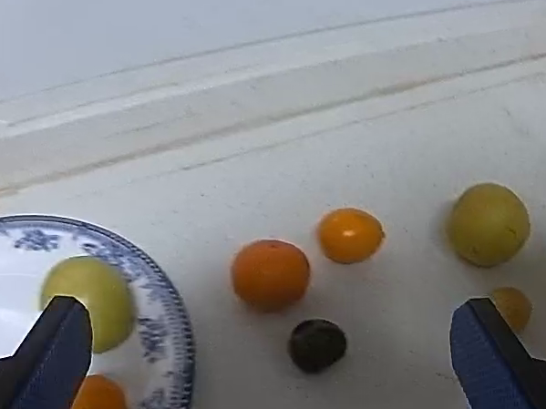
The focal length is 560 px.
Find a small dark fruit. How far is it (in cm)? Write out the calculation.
Position in the image: (314, 345)
Opposite edges: (296, 365), (335, 325)
Span in pixels = sqrt((335 - 296)^2 + (365 - 325)^2) = 56 px
Real span: about 2.6 cm
Distance from the camera = focal length * real span / span in pixels = 560 * 2.6 / 56 = 26.0 cm
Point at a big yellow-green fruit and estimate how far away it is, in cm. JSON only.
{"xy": [87, 280], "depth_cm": 24.7}
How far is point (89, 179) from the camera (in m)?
0.37
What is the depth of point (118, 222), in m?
0.34
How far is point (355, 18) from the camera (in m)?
0.42
